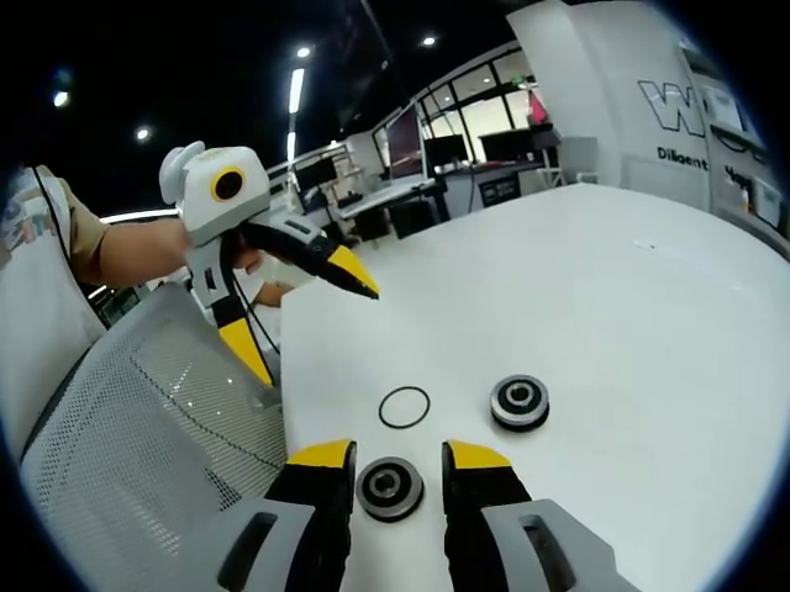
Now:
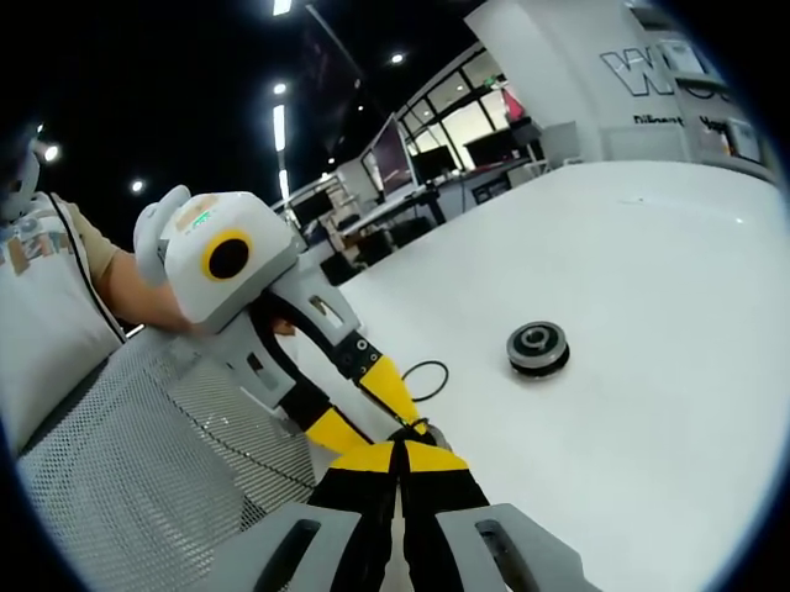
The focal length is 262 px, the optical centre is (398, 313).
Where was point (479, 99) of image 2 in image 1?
[504, 95]
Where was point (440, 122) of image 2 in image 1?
[459, 110]
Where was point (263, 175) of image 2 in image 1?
[271, 135]
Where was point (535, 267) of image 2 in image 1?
[534, 300]
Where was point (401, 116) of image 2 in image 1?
[421, 97]
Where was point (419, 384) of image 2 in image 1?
[399, 409]
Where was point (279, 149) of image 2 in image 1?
[292, 112]
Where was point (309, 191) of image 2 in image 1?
[314, 157]
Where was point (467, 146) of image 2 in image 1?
[482, 138]
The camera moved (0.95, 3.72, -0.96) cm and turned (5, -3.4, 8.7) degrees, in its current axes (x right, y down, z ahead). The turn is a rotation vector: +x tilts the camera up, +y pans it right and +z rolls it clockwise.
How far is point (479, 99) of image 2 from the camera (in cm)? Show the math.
Same point in image 1: (504, 95)
Lens distortion: too large to triangulate
Estimated depth ≈ 239.3 cm
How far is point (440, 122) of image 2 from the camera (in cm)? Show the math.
Same point in image 1: (459, 110)
Lens distortion: too large to triangulate
Estimated depth ≈ 316.4 cm
